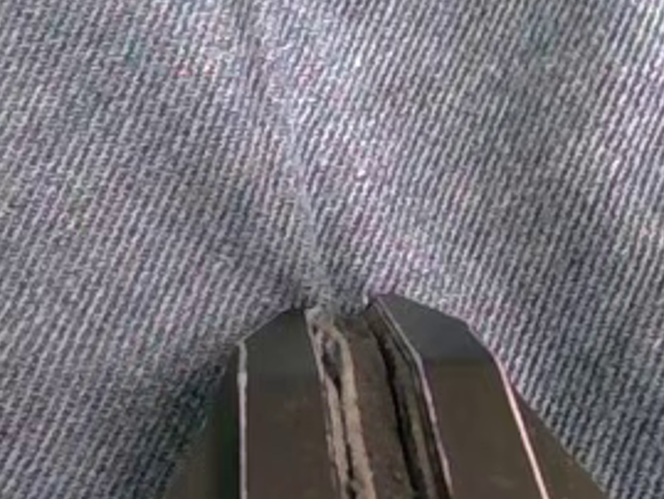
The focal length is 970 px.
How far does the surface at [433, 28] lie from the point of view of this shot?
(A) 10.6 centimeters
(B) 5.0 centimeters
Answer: A
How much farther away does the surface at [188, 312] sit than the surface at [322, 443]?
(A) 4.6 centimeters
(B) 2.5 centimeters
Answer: B
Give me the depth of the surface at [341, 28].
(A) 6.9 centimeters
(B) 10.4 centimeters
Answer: B
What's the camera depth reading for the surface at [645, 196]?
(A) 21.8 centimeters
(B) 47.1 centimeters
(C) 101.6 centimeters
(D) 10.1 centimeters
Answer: D
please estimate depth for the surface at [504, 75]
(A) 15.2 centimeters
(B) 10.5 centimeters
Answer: B
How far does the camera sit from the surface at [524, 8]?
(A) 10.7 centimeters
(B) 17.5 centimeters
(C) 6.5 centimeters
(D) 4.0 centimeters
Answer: A
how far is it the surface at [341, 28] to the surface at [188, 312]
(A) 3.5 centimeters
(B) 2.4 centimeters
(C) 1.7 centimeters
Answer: A
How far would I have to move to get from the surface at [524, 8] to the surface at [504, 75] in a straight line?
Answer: 0.8 centimeters
